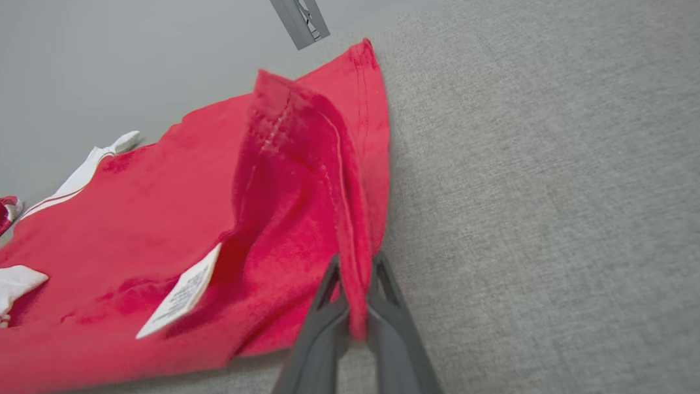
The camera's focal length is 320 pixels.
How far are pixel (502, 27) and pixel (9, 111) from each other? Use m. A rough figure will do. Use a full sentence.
The estimated distance from pixel (9, 111) to pixel (502, 27) is 0.92m.
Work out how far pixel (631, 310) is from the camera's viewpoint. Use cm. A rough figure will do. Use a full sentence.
The estimated depth of pixel (631, 310) from the camera is 10cm.
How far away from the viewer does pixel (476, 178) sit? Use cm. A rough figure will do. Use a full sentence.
The depth of pixel (476, 178) is 15cm.
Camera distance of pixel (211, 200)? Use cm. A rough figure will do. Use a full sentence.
Looking through the camera, pixel (211, 200) is about 21cm away.
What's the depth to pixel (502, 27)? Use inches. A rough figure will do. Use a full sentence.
Looking through the camera, pixel (502, 27) is about 9in away.
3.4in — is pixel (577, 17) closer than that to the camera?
No
